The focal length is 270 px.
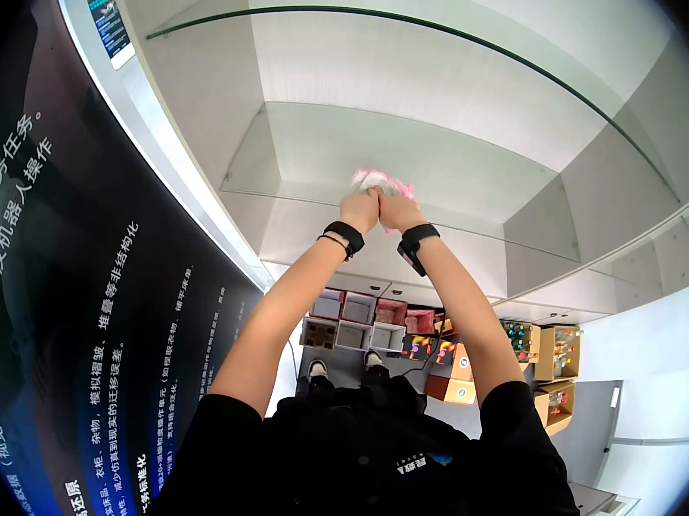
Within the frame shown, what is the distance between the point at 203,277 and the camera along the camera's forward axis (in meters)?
0.57

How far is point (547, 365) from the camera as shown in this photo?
1241 millimetres

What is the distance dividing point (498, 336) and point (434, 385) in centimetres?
121.7

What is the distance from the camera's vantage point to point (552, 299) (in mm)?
879

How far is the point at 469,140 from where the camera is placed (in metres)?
0.66

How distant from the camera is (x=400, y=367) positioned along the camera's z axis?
126.0 cm

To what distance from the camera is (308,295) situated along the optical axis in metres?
0.33

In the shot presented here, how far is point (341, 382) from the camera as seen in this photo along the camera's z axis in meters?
1.31

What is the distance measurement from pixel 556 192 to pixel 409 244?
74.6cm

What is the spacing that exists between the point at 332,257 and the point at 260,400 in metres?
0.21

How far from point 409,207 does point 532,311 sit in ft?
4.24

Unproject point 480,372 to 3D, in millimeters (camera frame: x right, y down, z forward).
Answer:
(157, 132, 257)

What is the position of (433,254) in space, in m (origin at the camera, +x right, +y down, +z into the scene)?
(0.125, -0.005, 0.358)

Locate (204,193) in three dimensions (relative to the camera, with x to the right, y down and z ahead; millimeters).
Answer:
(-288, -133, 480)

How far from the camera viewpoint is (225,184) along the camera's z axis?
554mm

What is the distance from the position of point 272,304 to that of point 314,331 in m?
1.12

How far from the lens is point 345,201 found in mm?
458

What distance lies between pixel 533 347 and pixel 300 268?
5.617ft
